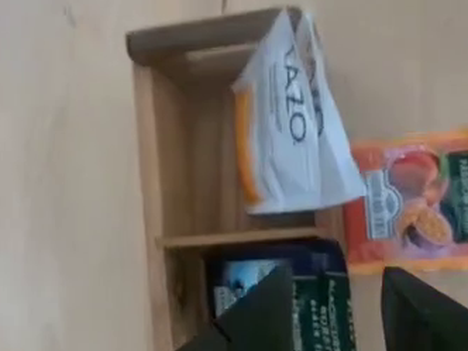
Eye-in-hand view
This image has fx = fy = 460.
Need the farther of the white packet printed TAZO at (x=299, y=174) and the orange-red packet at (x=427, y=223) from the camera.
The orange-red packet

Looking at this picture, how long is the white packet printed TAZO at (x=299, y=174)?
Approx. 6.4 centimeters

